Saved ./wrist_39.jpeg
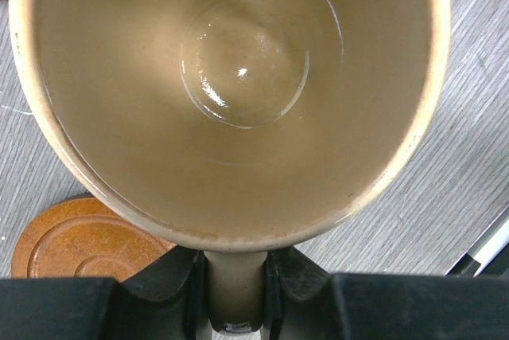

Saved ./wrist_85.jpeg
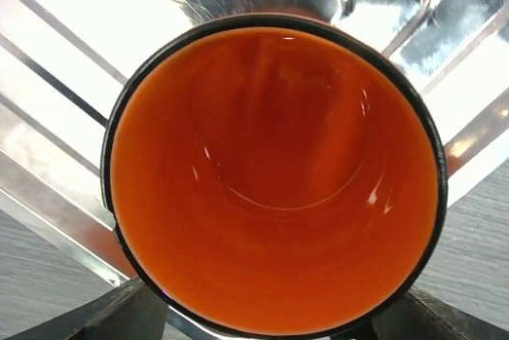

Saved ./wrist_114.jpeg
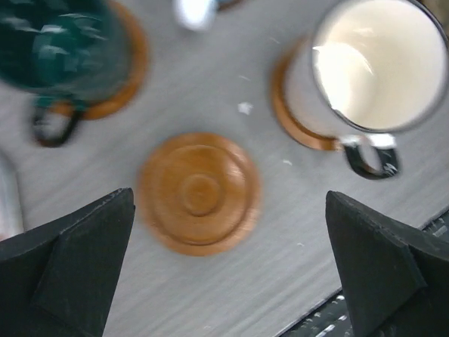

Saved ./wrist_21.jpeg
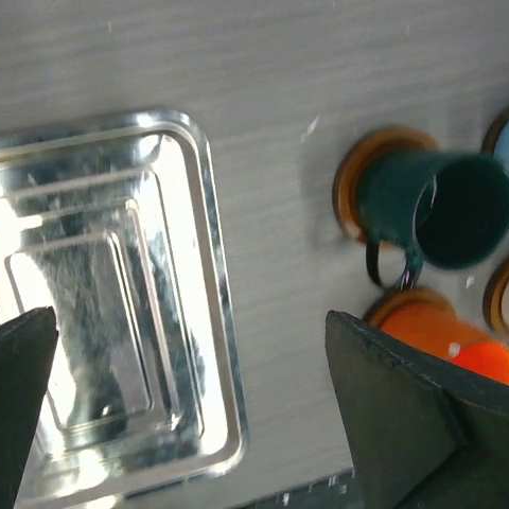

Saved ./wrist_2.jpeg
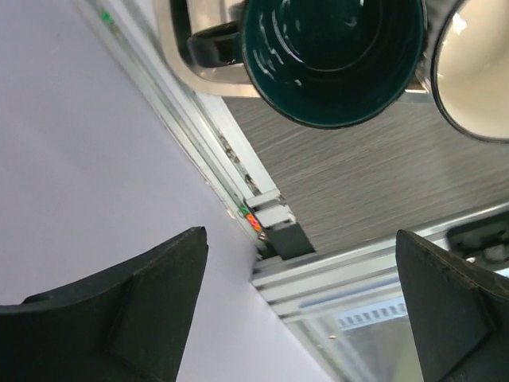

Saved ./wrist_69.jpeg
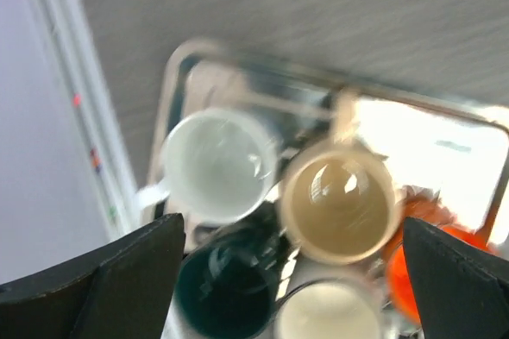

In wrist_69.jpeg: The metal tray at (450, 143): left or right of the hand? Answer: Right.
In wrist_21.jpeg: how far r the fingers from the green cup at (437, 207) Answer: 337 mm.
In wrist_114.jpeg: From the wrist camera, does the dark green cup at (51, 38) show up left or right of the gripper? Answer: Left.
